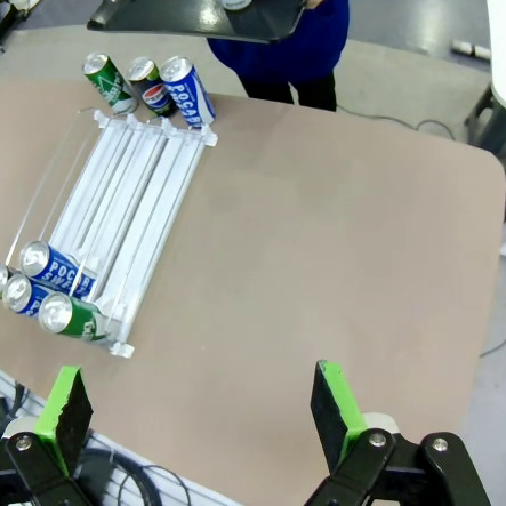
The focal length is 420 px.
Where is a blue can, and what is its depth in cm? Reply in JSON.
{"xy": [45, 265], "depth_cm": 51.8}
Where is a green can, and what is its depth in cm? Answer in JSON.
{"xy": [67, 316], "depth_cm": 48.2}
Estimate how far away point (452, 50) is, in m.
1.598
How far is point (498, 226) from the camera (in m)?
0.501
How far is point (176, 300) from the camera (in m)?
0.603
